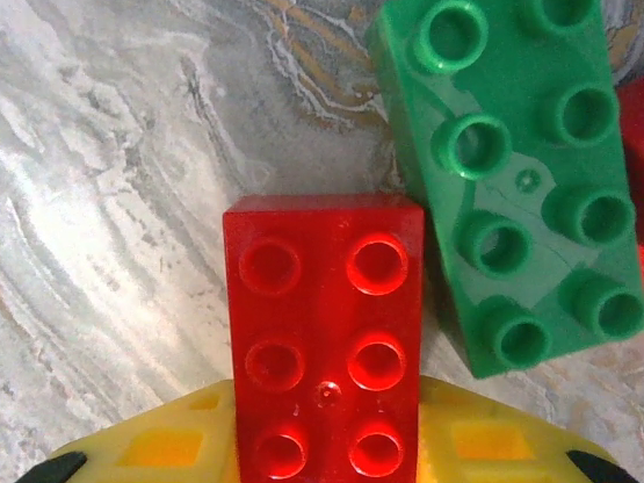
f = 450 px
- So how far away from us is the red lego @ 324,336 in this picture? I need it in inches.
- 2.9in
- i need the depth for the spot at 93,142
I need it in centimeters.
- 8.6cm
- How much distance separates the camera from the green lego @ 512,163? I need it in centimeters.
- 6.9cm
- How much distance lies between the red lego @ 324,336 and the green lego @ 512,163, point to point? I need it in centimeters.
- 4.0cm
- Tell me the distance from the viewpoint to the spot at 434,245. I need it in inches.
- 3.0in
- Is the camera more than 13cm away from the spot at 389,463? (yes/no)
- no
